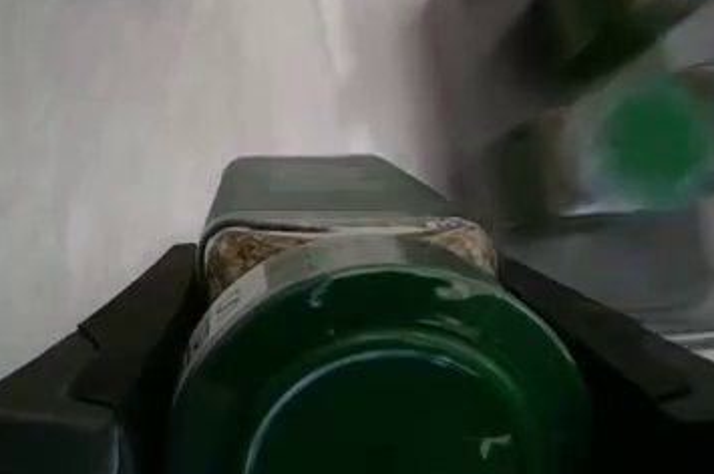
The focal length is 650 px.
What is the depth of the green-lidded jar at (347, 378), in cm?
6.9
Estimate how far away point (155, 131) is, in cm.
30.0
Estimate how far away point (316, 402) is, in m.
0.066
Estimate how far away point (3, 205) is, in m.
0.288
